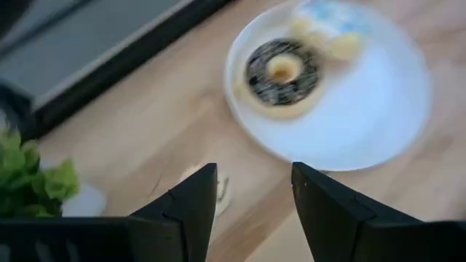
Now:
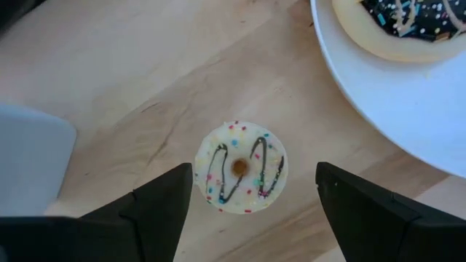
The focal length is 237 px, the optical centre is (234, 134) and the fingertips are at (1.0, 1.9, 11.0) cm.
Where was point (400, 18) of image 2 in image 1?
[268, 98]
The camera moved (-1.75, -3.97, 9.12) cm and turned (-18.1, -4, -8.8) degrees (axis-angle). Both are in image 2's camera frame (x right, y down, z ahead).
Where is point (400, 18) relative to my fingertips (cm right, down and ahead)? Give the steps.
Match in image 1: (268, 98)
Lens distortion: small
Corrected for the turn = (268, 98) rotated by (18.1, 4, 8.8) degrees = (302, 22)
Disparity in x = 302 - 400 = -98 px
Pixels from centre = 302 - 234 = 68 px
Depth = (focal length * move right - pixels from centre * move ahead) / disparity = (237 * (-1.75) - 68 * 9.12) / (-98) = (-414.75 - 620.16) / (-98) = -1034.91 / (-98) = 10.6 cm
Right of the camera: about 7.6 cm
Down from the camera: about -5.3 cm
Offset = (right, down, depth) - fingertips = (7.6, -5.3, 10.6) - (1.0, 1.9, 11.0) = (6.6, -7.2, -0.4) cm
Would closing now pinch that exact spot? no
